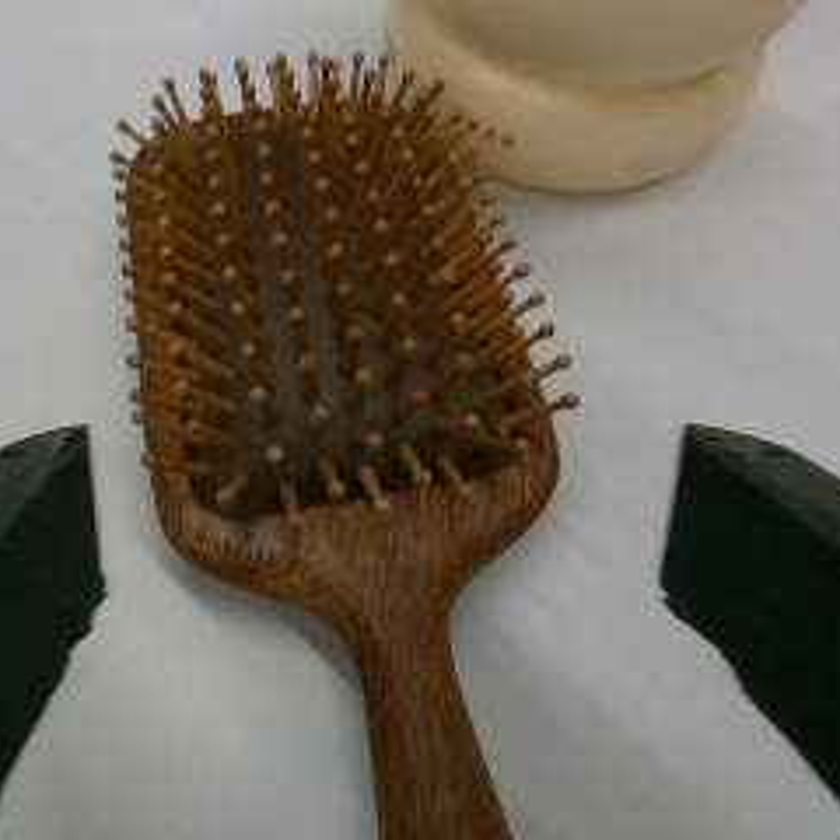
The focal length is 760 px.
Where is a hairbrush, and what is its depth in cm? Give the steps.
Pixel: (348, 404)
Opposite edges: (145, 466), (554, 435)
Size in pixels = √((554 - 145)² + (466 - 435)²) = 410 px
True size ≈ 8.1 cm
Depth = focal length × true size / size in pixels = 760 × 8.1 / 410 = 15.0 cm
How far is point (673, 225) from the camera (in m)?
0.20
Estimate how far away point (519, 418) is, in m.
0.15
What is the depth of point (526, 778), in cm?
13.6
